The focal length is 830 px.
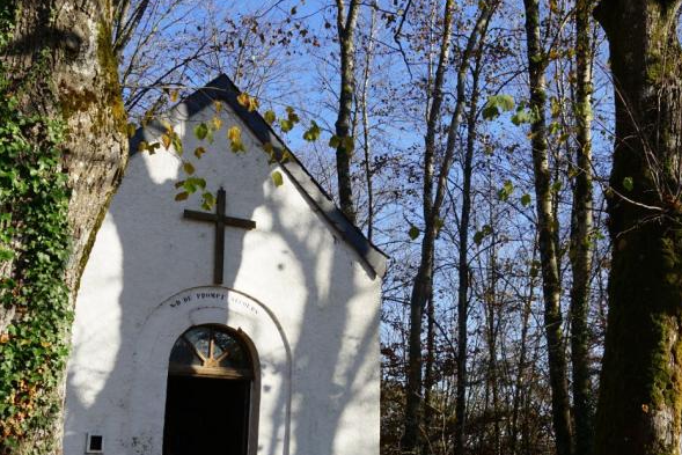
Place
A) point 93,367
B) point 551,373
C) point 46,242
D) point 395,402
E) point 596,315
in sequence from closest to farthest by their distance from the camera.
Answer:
point 46,242 < point 93,367 < point 551,373 < point 596,315 < point 395,402

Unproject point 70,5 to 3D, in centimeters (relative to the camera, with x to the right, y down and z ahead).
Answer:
(-200, -165, 665)

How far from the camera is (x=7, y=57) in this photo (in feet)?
21.4

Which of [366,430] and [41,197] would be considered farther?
[366,430]

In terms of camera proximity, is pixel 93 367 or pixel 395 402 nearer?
pixel 93 367

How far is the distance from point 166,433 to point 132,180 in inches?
174

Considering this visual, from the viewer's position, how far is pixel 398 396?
21402 millimetres

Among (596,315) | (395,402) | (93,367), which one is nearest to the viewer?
(93,367)

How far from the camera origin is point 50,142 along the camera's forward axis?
643 cm

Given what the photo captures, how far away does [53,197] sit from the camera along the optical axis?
6379 millimetres

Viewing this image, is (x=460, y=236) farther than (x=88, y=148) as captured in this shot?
Yes

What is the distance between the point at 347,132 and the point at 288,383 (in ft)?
23.2

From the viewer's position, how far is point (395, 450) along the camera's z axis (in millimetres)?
20704

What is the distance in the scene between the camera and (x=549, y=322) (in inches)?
521

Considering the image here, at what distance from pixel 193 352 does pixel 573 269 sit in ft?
21.6

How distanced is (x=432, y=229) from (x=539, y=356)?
4360 mm

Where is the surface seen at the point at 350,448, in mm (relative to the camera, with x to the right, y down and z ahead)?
(132, 3084, 11365)

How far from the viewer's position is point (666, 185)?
7616 mm

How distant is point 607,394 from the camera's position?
7.45 m

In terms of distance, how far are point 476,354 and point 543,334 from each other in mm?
3379

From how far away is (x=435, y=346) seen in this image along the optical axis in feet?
70.1

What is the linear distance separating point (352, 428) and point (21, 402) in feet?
20.2

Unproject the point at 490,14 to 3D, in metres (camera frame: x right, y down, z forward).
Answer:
(3.01, -4.22, 16.70)
